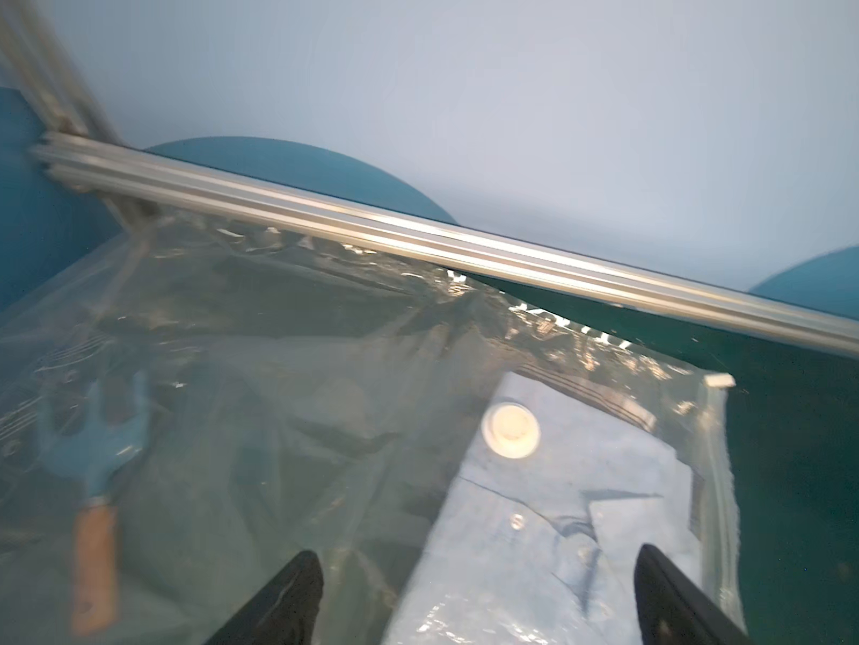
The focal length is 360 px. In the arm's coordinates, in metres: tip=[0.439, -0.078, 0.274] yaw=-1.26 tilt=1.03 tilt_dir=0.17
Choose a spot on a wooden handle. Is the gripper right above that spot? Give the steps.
Wooden handle: at (95, 565)
Spot straight below the gripper: (413, 550)
Error right in the picture ≈ -0.233 m
Error up in the picture ≈ -0.009 m
Picture right, in the arm's axes = (cos(yaw), sin(yaw)) = (cos(-1.26), sin(-1.26)) = (0.306, -0.952)
Picture up, in the arm's axes = (-sin(yaw), cos(yaw)) = (0.952, 0.306)
Move = error right · picture right + error up · picture up = -0.233 · (0.306, -0.952) + (-0.009) · (0.952, 0.306) = (-0.080, 0.219) m
New position = tip + move = (0.439, -0.078) + (-0.080, 0.219) = (0.359, 0.141) m
Distance to move = √((-0.080)² + 0.219²) = 0.233 m
Lined up (within 0.02 m)? 0.233 ≥ 0.02, so no
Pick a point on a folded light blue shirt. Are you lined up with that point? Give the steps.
Folded light blue shirt: at (526, 536)
Spot straight below the gripper: (413, 550)
Error right in the picture ≈ 0.084 m
Error up in the picture ≈ 0.008 m
Picture right, in the arm's axes = (cos(yaw), sin(yaw)) = (cos(-1.26), sin(-1.26)) = (0.306, -0.952)
Picture up, in the arm's axes = (-sin(yaw), cos(yaw)) = (0.952, 0.306)
Move = error right · picture right + error up · picture up = 0.084 · (0.306, -0.952) + 0.008 · (0.952, 0.306) = (0.033, -0.078) m
New position = tip + move = (0.439, -0.078) + (0.033, -0.078) = (0.472, -0.156) m
Distance to move = √(0.033² + (-0.078)²) = 0.085 m
Lined up (within 0.02 m)? 0.085 ≥ 0.02, so no
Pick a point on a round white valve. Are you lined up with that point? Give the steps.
Round white valve: at (510, 429)
Spot straight below the gripper: (413, 550)
Error right in the picture ≈ 0.075 m
Error up in the picture ≈ 0.087 m
Picture right, in the arm's axes = (cos(yaw), sin(yaw)) = (cos(-1.26), sin(-1.26)) = (0.306, -0.952)
Picture up, in the arm's axes = (-sin(yaw), cos(yaw)) = (0.952, 0.306)
Move = error right · picture right + error up · picture up = 0.075 · (0.306, -0.952) + 0.087 · (0.952, 0.306) = (0.106, -0.045) m
New position = tip + move = (0.439, -0.078) + (0.106, -0.045) = (0.545, -0.123) m
Distance to move = √(0.106² + (-0.045)²) = 0.115 m
Lined up (within 0.02 m)? 0.115 ≥ 0.02, so no
